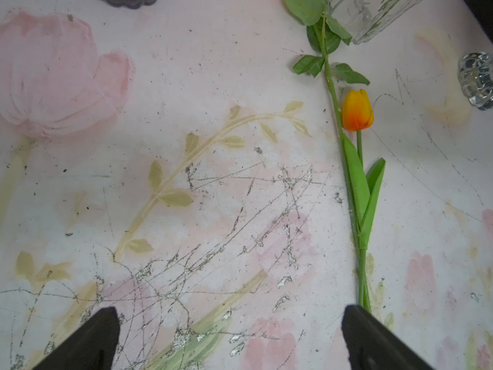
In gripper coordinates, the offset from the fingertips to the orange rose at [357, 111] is 0.14 m to the right, 0.04 m up and 0.21 m forward.
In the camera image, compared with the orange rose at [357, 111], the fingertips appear lower.
